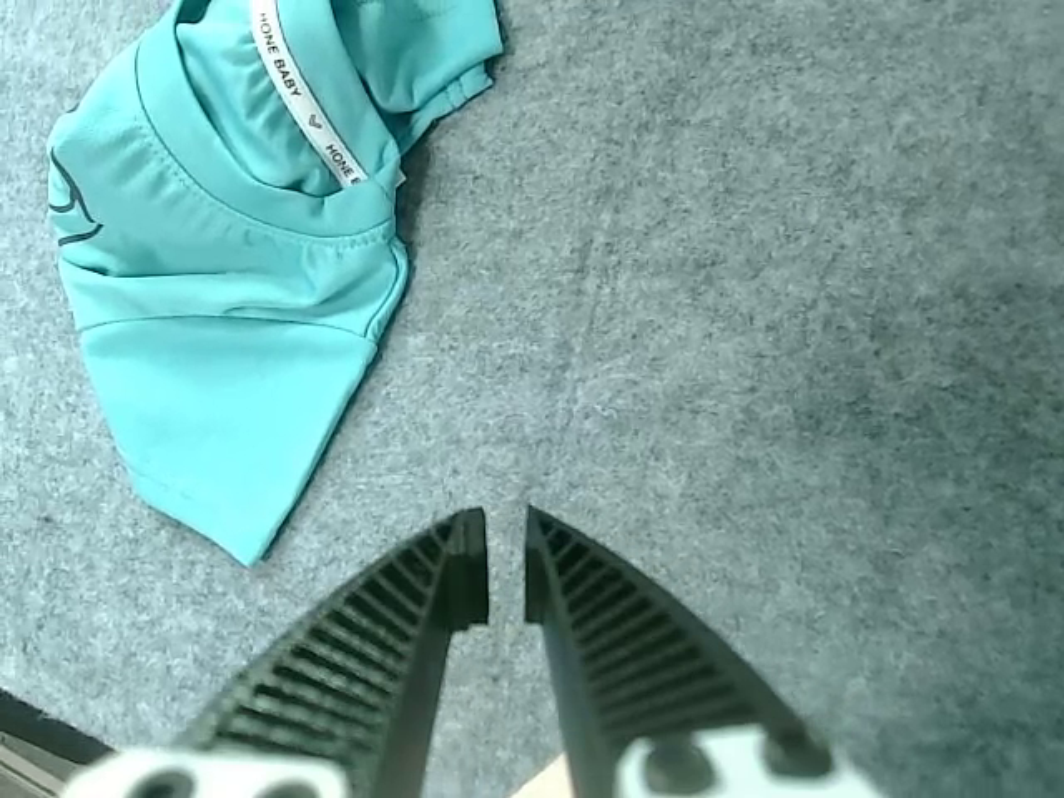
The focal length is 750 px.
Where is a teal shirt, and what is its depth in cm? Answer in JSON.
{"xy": [235, 283], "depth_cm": 30.1}
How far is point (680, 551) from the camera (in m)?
0.249
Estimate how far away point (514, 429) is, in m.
0.275
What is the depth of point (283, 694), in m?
0.088
